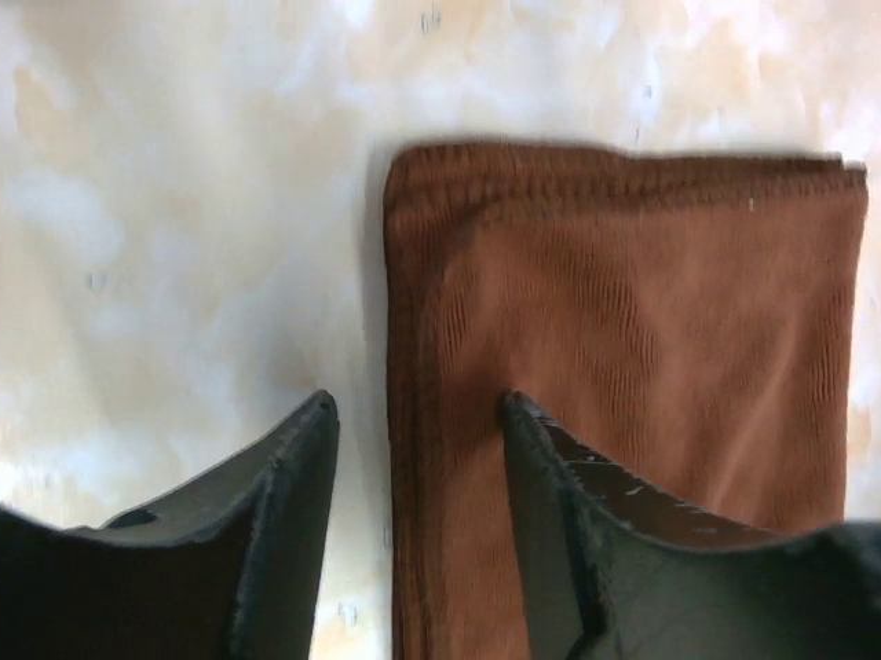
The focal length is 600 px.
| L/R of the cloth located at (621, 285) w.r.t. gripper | right |
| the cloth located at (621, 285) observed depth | 16cm |
